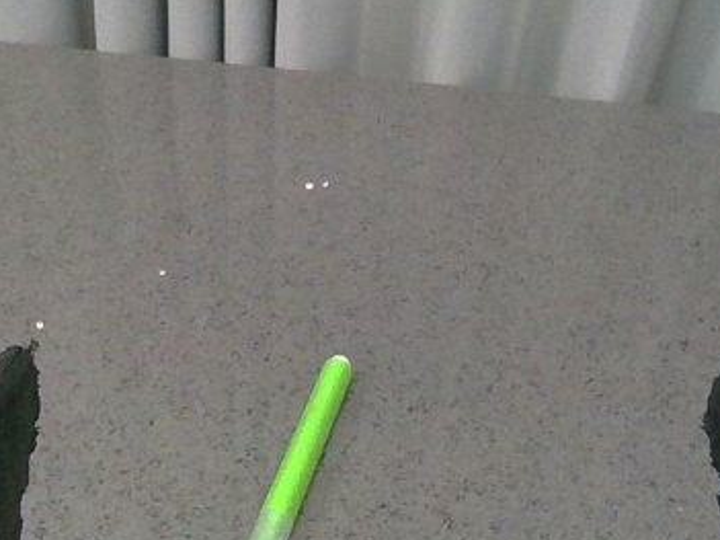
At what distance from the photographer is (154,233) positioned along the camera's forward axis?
511mm

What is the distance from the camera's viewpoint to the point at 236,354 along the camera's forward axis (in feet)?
1.42

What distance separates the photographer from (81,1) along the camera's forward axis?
28.57 inches

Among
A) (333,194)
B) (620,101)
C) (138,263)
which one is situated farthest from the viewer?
(620,101)

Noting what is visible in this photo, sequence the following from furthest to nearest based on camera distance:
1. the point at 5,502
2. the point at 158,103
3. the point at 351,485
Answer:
the point at 158,103 → the point at 351,485 → the point at 5,502

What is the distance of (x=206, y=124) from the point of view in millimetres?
633

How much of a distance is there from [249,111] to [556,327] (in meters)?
0.32

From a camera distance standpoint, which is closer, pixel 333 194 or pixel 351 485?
pixel 351 485

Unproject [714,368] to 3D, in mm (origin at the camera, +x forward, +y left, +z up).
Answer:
(458, -188, -51)

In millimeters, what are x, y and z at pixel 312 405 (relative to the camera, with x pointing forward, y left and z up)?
(395, 23, -64)

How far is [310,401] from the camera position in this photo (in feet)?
1.31

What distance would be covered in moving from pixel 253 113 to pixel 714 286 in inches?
14.06

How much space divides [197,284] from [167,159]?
0.15 meters

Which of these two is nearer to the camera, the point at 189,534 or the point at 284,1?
the point at 189,534

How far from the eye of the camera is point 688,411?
1.412ft

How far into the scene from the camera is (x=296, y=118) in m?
0.65

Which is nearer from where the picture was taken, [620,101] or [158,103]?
[158,103]

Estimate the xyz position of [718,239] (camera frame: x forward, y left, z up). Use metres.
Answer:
(0.560, -0.236, 0.021)

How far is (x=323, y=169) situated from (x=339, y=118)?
0.08 meters

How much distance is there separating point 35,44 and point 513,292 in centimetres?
51.2

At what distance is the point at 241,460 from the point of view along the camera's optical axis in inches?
14.88

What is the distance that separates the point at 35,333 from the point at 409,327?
0.20 m

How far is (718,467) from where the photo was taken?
10.4 centimetres
